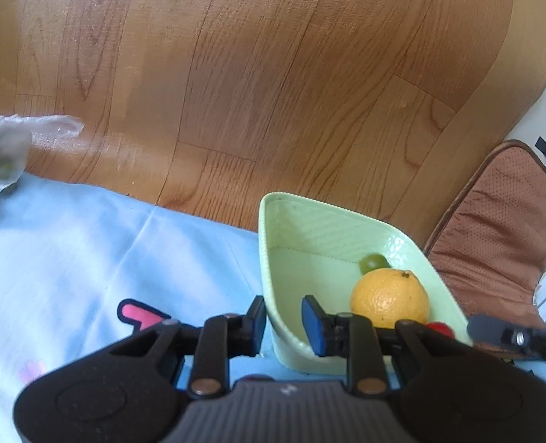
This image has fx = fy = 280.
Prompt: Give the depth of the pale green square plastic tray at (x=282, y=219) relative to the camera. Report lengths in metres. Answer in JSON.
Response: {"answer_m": 0.26}

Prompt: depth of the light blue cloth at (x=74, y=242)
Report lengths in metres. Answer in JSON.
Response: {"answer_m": 0.18}

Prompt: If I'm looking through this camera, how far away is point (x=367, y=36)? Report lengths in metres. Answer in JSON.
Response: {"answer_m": 0.20}

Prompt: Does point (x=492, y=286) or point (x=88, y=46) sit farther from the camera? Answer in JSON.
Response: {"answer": "point (x=492, y=286)"}

